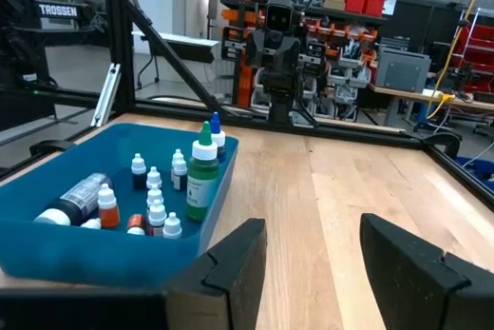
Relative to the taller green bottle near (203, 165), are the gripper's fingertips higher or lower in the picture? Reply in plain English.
In the picture, the gripper's fingertips appear lower than the taller green bottle near (203, 165).

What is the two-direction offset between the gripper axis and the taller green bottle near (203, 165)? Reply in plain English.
Go 0.102 meters left and 0.057 meters down.

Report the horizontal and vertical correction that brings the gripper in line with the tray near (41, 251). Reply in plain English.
Translate 0.196 meters left and 0.082 meters down.

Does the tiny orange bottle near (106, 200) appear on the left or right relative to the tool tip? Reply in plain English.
Left!

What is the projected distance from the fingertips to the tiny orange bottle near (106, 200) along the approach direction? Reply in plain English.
About 0.187 meters along the axis.

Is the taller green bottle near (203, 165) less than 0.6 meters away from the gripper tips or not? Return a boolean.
true

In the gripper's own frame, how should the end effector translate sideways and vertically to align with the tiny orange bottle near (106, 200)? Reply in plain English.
Move the gripper 0.193 meters left and 0.080 meters down.

